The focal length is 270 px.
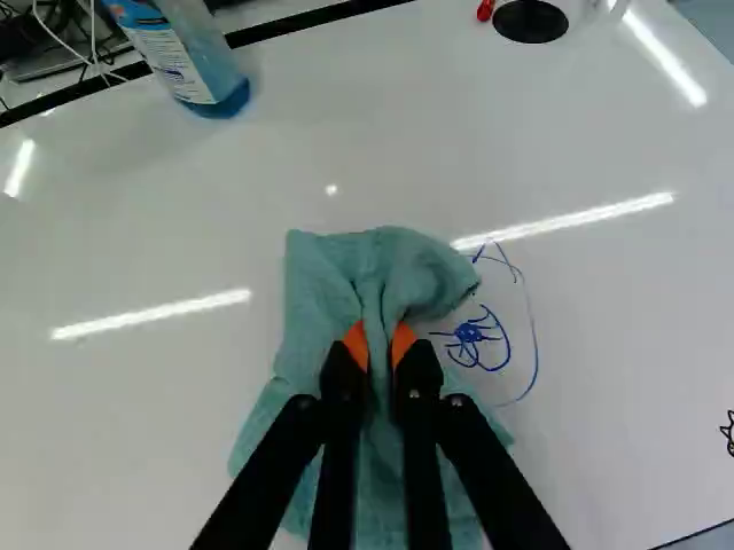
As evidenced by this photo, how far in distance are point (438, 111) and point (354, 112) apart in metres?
0.091

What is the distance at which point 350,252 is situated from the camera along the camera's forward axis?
0.669 feet

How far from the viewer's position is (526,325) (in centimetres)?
21.1

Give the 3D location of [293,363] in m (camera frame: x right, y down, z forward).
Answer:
(-0.058, 0.055, 0.188)

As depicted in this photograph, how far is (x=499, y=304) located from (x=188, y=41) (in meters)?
0.365

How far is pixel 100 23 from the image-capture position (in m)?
0.352

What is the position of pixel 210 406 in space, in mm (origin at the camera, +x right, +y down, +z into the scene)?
(-130, 95, 211)

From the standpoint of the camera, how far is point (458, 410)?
118mm

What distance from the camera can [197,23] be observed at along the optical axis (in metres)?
0.243

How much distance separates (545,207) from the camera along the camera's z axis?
24.4 cm

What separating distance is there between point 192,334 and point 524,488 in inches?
9.97

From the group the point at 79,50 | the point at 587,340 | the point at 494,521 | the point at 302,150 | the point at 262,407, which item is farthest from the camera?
the point at 79,50

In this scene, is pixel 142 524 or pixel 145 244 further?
pixel 145 244

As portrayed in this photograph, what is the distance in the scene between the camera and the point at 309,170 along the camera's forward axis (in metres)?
0.282

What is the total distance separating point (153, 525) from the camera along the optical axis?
0.186 m

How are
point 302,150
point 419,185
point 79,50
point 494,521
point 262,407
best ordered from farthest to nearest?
point 79,50
point 302,150
point 419,185
point 262,407
point 494,521

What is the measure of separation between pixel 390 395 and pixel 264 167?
264 millimetres

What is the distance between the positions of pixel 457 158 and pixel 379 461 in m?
0.264

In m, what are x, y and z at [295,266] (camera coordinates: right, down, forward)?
(-0.062, -0.014, 0.208)

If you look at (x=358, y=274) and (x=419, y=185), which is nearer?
(x=358, y=274)

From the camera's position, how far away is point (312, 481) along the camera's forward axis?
0.170 m

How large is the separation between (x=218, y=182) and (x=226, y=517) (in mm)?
298

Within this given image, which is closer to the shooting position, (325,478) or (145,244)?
(325,478)
